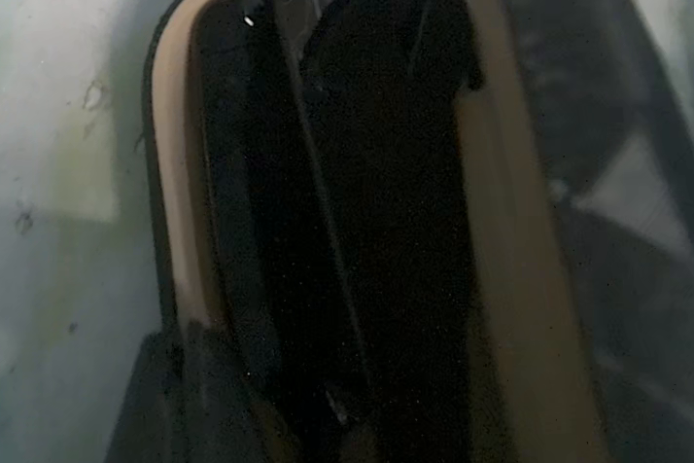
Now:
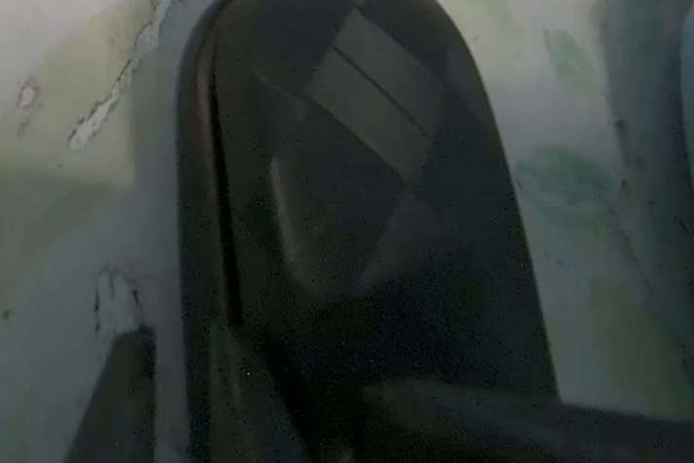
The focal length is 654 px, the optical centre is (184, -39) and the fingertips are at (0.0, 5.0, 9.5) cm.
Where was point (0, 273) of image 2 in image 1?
[66, 283]
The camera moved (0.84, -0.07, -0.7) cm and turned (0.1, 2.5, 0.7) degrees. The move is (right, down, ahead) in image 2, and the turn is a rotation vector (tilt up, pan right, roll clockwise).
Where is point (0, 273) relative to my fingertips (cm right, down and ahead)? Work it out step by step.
Match in image 1: (66, 283)
Lens distortion: small
Without the rotation = (66, 283) rotated by (-0.1, -2.5, -0.7) degrees = (40, 289)
Parallax in x = 40 − 0 = 40 px
Pixels from centre = 40 − 184 = -144 px
Depth = (focal length × move right − pixels from centre × move ahead) ÷ parallax = (654 × 0.84 − (-144) × (-0.7)) ÷ 40 = (549.36 − 100.8) ÷ 40 = 448.56 ÷ 40 = 11.2 cm
Right of the camera ≈ -3.1 cm
Down from the camera ≈ 5.0 cm
Offset = (right, down, depth) − fingertips = (-3.1, 5.0, 11.2) − (0.0, 5.0, 9.5) = (-3.1, 0.0, 1.7) cm
Between the fingers? no
